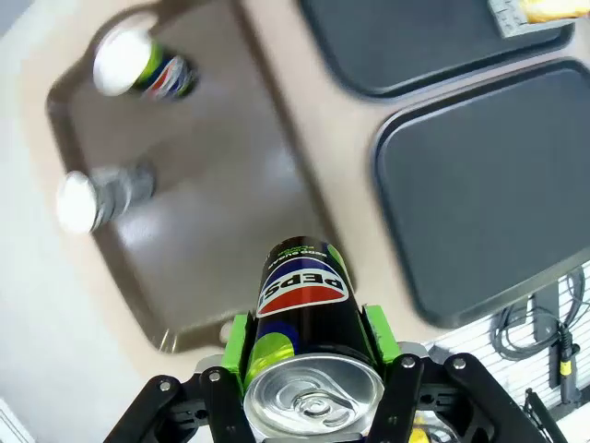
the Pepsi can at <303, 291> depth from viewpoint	136 mm.
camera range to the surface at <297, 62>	317 mm.
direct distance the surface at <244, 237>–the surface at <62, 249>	292 mm.
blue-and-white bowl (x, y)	Not visible.
